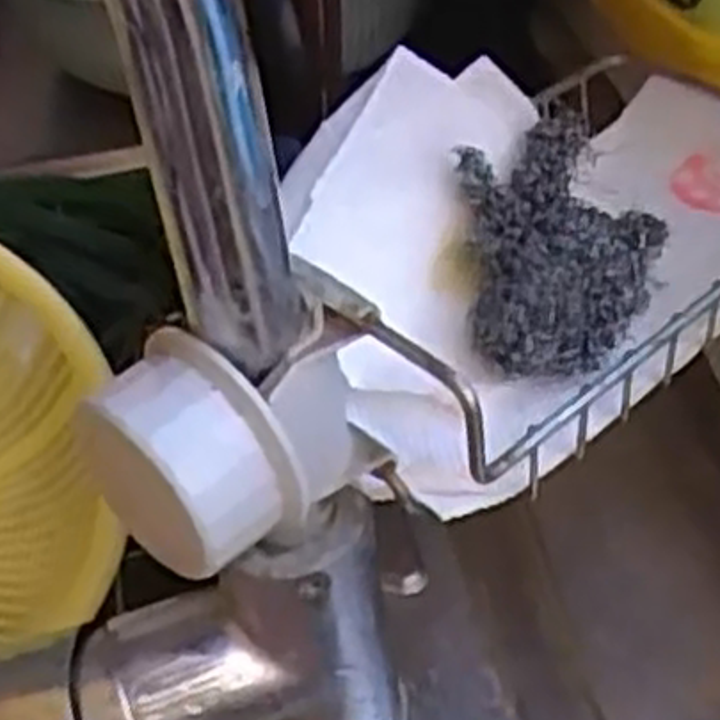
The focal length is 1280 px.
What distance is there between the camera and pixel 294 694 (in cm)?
34.4

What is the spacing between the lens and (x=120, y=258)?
594 millimetres

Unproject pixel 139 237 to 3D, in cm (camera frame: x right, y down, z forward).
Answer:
(-9.9, -5.6, 59.9)

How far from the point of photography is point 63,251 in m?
0.595

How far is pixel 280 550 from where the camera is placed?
1.046ft

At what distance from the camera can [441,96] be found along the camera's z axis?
0.385 m

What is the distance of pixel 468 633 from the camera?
1.362 feet

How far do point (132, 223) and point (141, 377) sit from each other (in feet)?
1.101

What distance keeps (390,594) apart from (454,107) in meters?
0.160

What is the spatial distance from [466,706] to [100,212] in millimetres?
317

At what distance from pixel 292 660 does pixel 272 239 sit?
0.409 ft

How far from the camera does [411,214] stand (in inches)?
14.49

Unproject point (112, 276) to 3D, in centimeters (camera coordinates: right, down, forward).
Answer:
(-10.9, -3.7, 59.2)

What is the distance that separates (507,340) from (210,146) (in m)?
0.115

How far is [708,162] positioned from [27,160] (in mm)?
375

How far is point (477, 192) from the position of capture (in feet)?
1.171

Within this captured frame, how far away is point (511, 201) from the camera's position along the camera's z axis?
35.7 centimetres

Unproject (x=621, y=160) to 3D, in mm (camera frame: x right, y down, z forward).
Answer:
(81, -62, 392)
